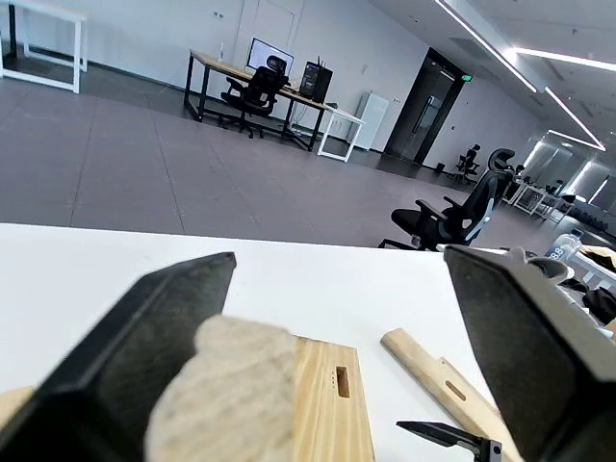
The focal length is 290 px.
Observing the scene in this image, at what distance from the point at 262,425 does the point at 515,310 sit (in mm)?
60

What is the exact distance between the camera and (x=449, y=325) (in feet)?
1.85

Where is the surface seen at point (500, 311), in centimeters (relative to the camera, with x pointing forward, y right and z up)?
(6.9, 4.4, -1.5)

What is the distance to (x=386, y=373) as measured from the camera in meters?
0.39

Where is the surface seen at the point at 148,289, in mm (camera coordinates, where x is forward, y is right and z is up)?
(64, -36, -9)

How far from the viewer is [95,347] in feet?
0.17

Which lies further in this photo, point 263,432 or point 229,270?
point 229,270

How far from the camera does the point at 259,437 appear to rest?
0.197 feet

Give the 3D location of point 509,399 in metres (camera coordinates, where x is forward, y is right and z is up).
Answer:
(0.066, 0.044, -0.035)

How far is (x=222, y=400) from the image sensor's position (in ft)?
0.21

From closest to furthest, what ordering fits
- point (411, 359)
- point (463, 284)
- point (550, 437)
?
1. point (550, 437)
2. point (463, 284)
3. point (411, 359)

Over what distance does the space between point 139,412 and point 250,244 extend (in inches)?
18.73

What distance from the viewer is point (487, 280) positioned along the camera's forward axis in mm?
73

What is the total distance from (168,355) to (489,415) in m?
0.43

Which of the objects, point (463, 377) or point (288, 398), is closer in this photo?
point (288, 398)

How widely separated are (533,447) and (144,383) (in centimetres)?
7.9

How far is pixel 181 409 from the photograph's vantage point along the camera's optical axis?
0.199 ft

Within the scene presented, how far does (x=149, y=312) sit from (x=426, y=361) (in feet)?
1.41

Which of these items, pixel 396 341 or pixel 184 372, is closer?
pixel 184 372

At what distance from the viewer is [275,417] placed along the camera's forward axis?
64mm

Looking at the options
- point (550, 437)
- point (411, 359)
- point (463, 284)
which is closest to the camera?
point (550, 437)

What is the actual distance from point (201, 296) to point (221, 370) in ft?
0.06

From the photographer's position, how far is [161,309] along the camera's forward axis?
6.2 cm
